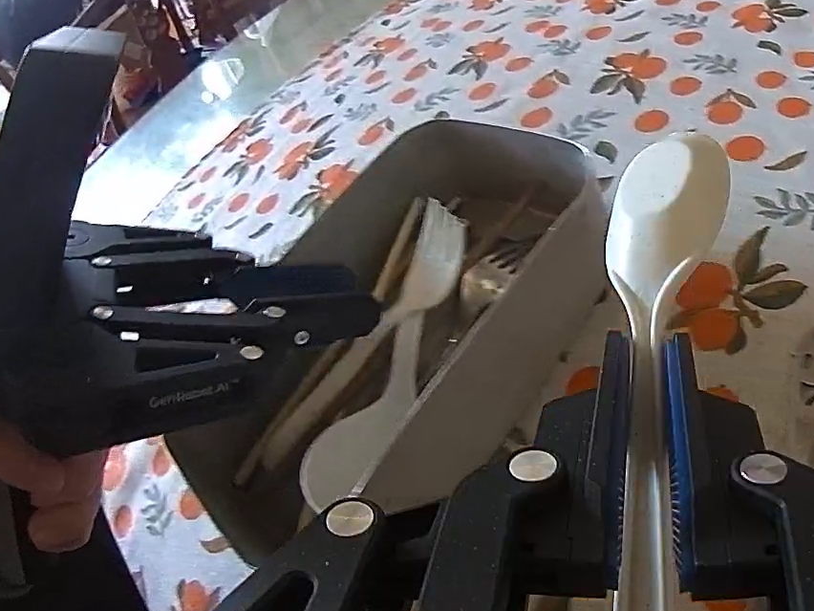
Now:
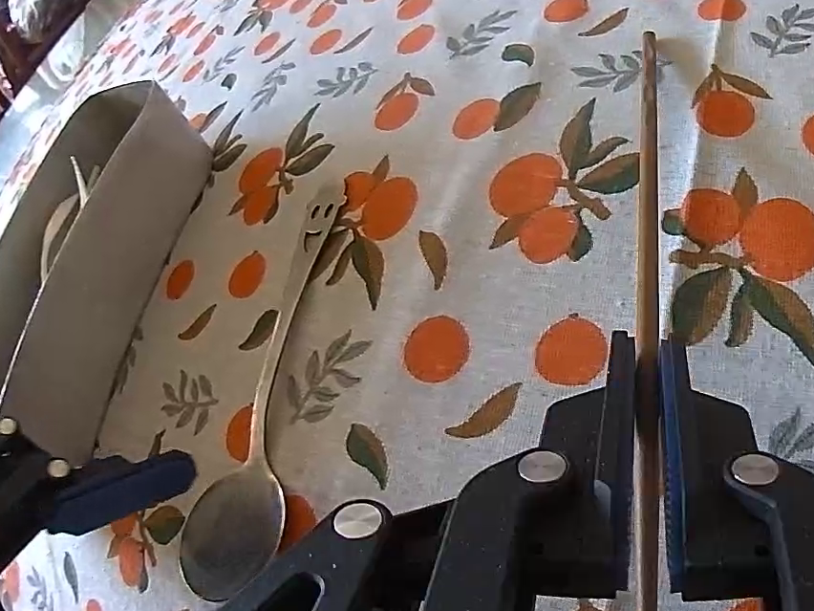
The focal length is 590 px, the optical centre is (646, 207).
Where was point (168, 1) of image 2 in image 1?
[454, 13]
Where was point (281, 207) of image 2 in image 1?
[749, 342]
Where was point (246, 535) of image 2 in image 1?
out of view
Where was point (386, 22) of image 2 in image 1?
out of view
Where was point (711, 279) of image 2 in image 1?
out of view
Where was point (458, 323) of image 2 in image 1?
out of view
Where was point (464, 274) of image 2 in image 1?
out of view
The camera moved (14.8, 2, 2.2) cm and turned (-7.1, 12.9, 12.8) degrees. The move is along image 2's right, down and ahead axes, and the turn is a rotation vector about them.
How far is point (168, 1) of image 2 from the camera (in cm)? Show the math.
Match in image 1: (454, 13)
Lens distortion: too large to triangulate
Depth by eye ≈ 42.9 cm
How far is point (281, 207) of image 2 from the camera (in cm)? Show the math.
Match in image 1: (749, 342)
Lens distortion: too large to triangulate
Depth by eye ≈ 21.0 cm
